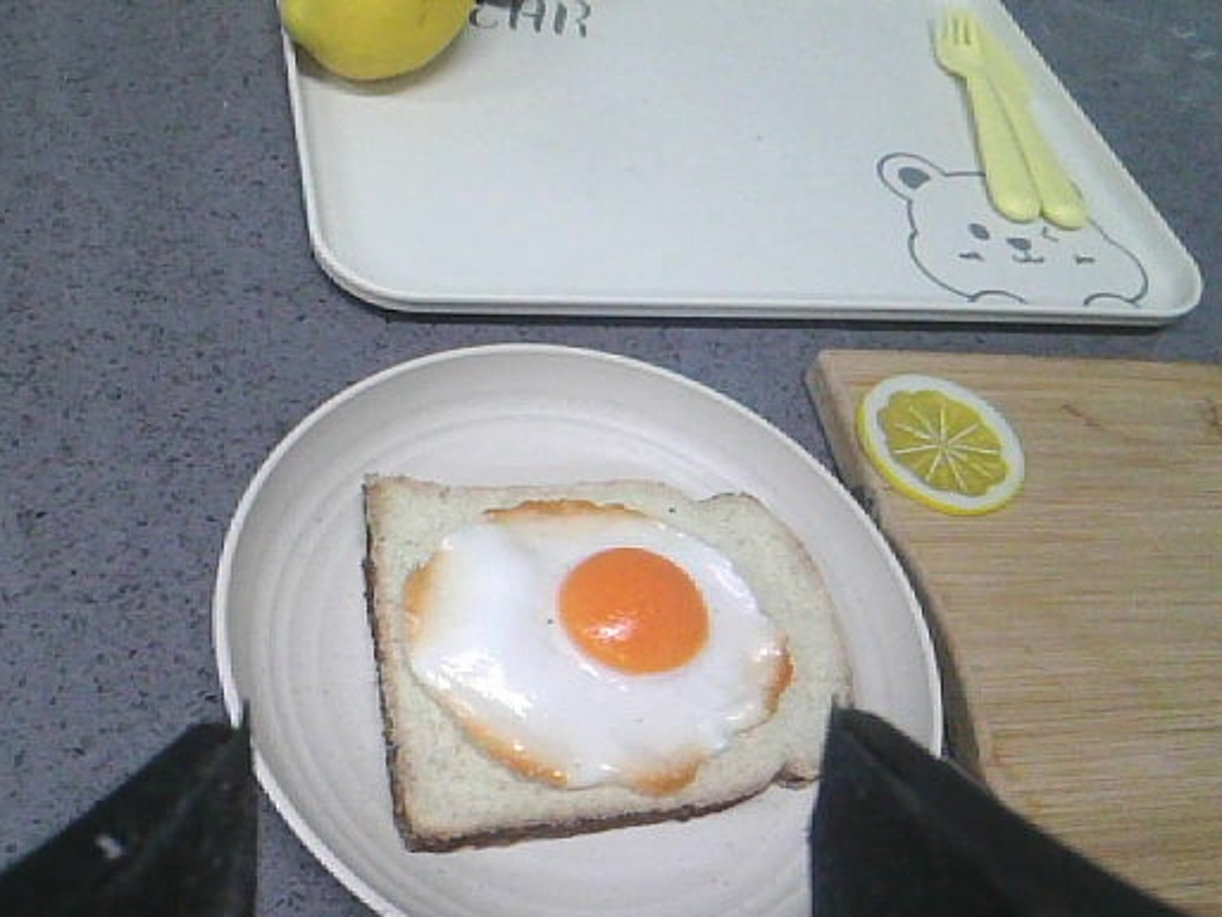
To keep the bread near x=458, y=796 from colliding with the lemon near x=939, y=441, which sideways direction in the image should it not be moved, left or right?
Right.

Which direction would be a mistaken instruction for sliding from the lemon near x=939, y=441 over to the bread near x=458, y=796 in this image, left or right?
Right.

